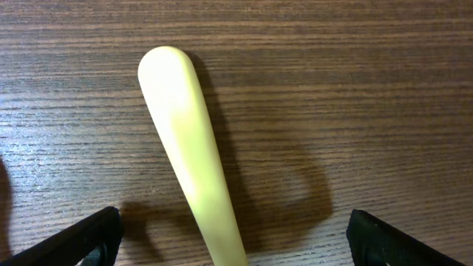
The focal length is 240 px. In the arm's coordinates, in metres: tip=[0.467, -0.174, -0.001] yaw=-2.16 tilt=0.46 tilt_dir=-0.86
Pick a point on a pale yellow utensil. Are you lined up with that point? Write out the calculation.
Pale yellow utensil: at (170, 85)
Going straight down, the gripper lands at: (233, 220)
Error right in the image ≈ -0.024 m
Error up in the image ≈ 0.052 m
Image right, in the arm's axes = (cos(yaw), sin(yaw)) = (cos(-2.16), sin(-2.16)) = (-0.556, -0.831)
Image up, in the arm's axes = (-sin(yaw), cos(yaw)) = (0.831, -0.556)
Move = error right × image right + error up × image up = -0.024 × (-0.556, -0.831) + 0.052 × (0.831, -0.556) = (0.057, -0.009) m
Goal = tip + move = (0.467, -0.174) + (0.057, -0.009) = (0.524, -0.183) m
Distance to move = √(0.057² + (-0.009)²) = 0.058 m
Lined up (within 0.02 m)? 0.058 ≥ 0.02, so no
